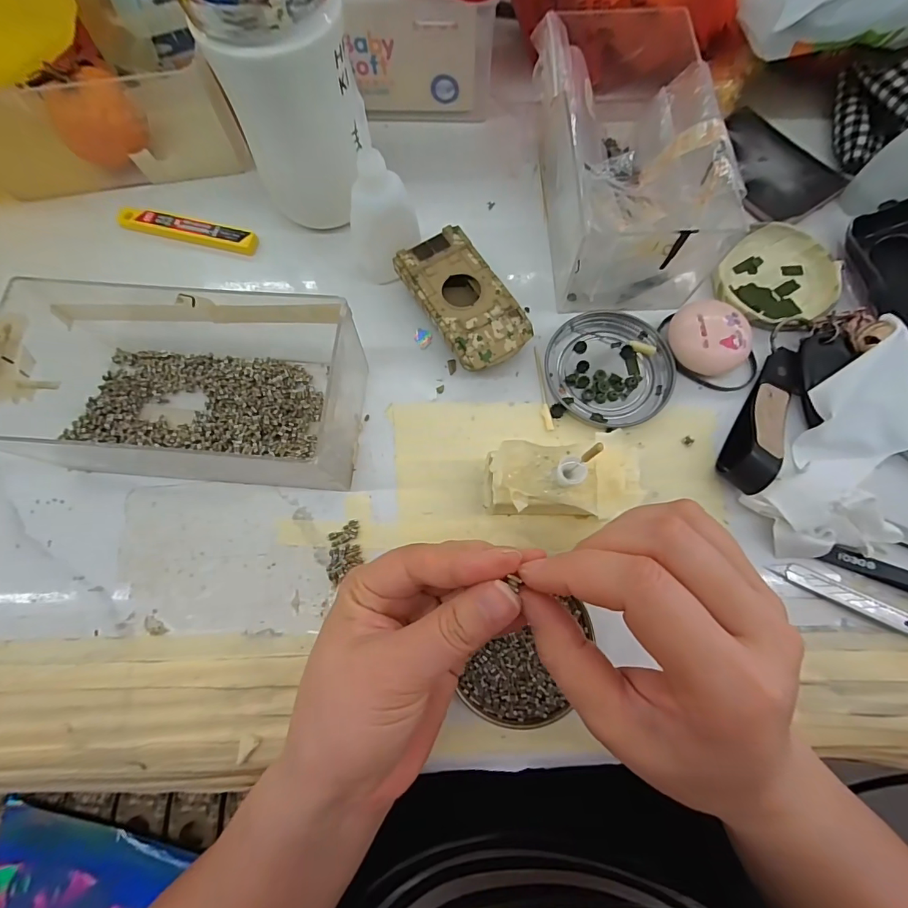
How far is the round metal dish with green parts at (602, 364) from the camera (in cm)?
28.7
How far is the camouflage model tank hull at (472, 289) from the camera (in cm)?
29.1
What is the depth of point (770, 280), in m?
0.295
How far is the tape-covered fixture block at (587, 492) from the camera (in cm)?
24.6
